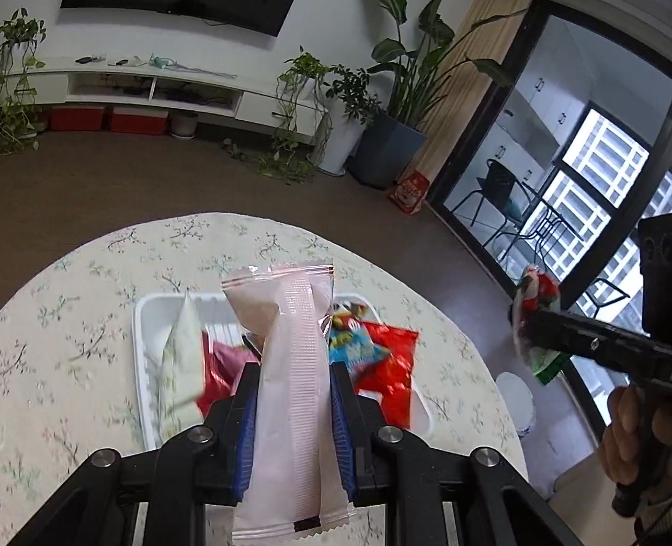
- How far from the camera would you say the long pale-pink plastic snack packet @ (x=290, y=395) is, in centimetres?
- 10.2 centimetres
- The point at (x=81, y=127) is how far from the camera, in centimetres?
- 121.2 centimetres
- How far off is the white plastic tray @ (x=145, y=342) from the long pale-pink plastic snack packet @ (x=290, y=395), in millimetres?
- 190 millimetres
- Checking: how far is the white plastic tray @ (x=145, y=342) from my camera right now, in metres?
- 0.228 metres
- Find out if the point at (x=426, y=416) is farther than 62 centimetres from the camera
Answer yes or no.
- No
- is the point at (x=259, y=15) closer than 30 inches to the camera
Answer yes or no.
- No
